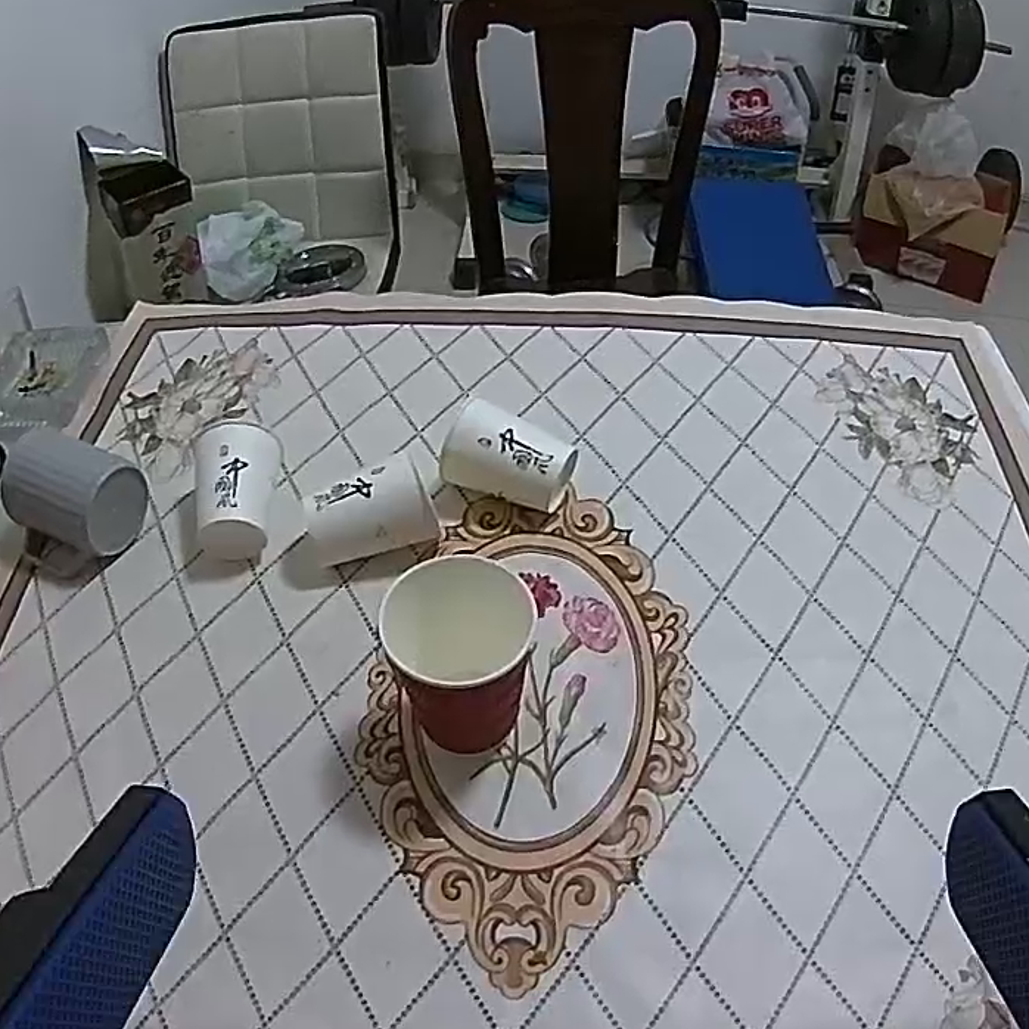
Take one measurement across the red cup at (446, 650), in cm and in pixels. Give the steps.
Real span ~ 8.4 cm
Opposite edges: (379, 638), (527, 666)
Span in pixels = sqrt((527 - 379)**2 + (666 - 638)**2) = 151 px
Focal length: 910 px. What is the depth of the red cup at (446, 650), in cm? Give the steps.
Depth = focal length * real span / span in pixels = 910 * 8.4 / 151 = 50.6 cm
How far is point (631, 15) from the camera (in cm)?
122.5
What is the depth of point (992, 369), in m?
0.846
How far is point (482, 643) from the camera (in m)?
0.494
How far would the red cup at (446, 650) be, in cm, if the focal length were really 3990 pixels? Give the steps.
Depth = focal length * real span / span in pixels = 3990 * 8.4 / 151 = 222.0 cm
